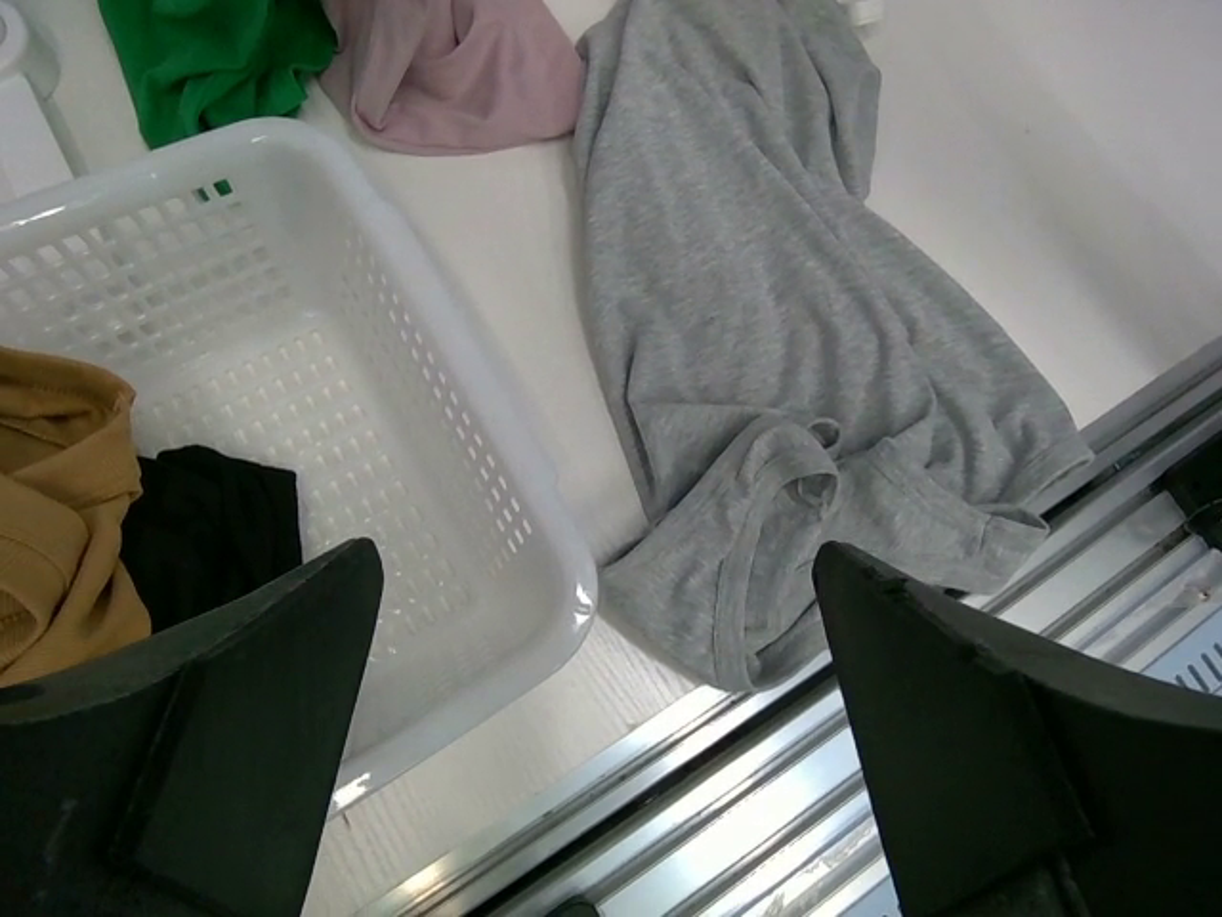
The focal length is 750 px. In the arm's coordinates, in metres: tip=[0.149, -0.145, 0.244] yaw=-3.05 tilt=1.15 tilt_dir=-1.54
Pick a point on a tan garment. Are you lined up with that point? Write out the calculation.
Tan garment: at (58, 535)
Spot straight below the gripper: (558, 615)
Gap right in the picture ≈ -0.174 m
Gap up in the picture ≈ 0.023 m
Picture right, in the arm's axes = (cos(yaw), sin(yaw)) = (cos(-3.05), sin(-3.05)) = (-0.996, -0.091)
Picture up, in the arm's axes = (-sin(yaw), cos(yaw)) = (0.091, -0.996)
Move = gap right * picture right + gap up * picture up = -0.174 * (-0.996, -0.091) + 0.023 * (0.091, -0.996) = (0.175, -0.007) m
New position = tip + move = (0.149, -0.145) + (0.175, -0.007) = (0.324, -0.152) m
Length of the move = sqrt(0.175^2 + (-0.007)^2) = 0.175 m
Lined up (within 0.02 m)? 0.175 >= 0.02, so no
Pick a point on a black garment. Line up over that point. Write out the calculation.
Black garment: at (210, 516)
Spot straight below the gripper: (558, 615)
Gap right in the picture ≈ -0.148 m
Gap up in the picture ≈ 0.043 m
Picture right, in the arm's axes = (cos(yaw), sin(yaw)) = (cos(-3.05), sin(-3.05)) = (-0.996, -0.091)
Picture up, in the arm's axes = (-sin(yaw), cos(yaw)) = (0.091, -0.996)
Move = gap right * picture right + gap up * picture up = -0.148 * (-0.996, -0.091) + 0.043 * (0.091, -0.996) = (0.151, -0.029) m
New position = tip + move = (0.149, -0.145) + (0.151, -0.029) = (0.300, -0.174) m
Length of the move = sqrt(0.151^2 + (-0.029)^2) = 0.154 m
Lined up before moving (within 0.02 m)? 0.154 >= 0.02, so no
